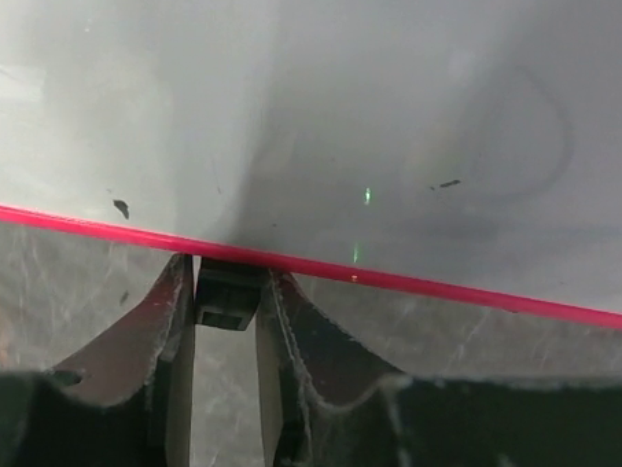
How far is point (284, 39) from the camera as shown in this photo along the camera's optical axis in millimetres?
136

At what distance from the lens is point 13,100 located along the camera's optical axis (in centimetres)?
13.6

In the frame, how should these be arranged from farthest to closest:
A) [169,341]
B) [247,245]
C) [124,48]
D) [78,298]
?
1. [78,298]
2. [247,245]
3. [124,48]
4. [169,341]

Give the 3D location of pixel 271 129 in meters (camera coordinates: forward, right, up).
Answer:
(0.143, -0.010, 0.025)

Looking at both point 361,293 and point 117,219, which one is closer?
point 117,219

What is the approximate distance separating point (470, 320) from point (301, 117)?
0.252ft

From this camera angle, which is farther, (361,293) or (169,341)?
(361,293)

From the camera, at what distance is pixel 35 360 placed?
0.186 meters

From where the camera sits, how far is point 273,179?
0.148 meters

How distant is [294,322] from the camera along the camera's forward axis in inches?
3.80

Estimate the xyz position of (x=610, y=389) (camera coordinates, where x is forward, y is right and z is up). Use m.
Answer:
(0.036, 0.017, -0.009)

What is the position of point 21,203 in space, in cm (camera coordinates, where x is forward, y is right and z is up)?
(14.6, -7.6, 0.8)

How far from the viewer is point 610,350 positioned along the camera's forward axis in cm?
17.8

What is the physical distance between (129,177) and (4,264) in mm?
58

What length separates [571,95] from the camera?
146 mm

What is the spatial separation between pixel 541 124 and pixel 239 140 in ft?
0.238

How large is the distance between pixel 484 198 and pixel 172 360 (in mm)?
100

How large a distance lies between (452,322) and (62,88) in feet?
0.400

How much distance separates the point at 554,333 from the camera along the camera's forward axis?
0.577 ft

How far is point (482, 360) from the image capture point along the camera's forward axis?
0.592ft

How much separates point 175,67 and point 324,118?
38 millimetres

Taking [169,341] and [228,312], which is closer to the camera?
[169,341]

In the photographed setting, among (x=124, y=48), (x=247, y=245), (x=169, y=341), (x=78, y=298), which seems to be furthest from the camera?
(x=78, y=298)
